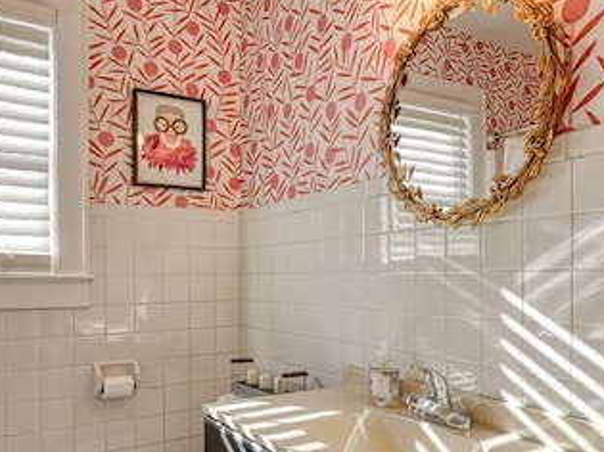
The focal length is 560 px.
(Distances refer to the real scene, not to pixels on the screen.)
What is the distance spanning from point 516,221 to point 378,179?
1.70 feet

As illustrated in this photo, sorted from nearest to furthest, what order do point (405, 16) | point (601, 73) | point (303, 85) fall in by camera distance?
point (601, 73), point (405, 16), point (303, 85)

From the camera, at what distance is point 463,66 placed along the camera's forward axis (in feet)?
4.71

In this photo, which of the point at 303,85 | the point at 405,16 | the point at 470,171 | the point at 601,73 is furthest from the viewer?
the point at 303,85

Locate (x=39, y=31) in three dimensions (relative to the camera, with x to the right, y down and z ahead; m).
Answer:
(-0.96, -0.70, 2.13)

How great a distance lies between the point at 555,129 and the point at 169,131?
1.58 m

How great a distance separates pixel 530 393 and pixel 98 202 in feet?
5.50

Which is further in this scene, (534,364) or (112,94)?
(112,94)

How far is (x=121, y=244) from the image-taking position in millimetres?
2208

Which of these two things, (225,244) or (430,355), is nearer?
(430,355)

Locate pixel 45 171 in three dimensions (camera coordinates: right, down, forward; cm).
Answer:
(-94, -19, 209)

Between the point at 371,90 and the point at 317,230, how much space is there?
1.64ft

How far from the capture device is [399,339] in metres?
1.58

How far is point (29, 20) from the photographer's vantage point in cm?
210

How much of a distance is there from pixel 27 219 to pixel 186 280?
2.10ft

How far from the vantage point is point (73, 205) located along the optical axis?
2101 millimetres

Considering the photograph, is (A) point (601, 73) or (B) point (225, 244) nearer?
(A) point (601, 73)

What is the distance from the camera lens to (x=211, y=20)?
2509 millimetres

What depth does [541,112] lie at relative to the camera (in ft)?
3.97

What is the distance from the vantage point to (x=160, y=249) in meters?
2.29

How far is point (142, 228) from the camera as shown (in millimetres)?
2258

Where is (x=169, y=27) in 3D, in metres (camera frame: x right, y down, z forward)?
(-0.54, -0.80, 2.40)

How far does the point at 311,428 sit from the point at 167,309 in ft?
3.62
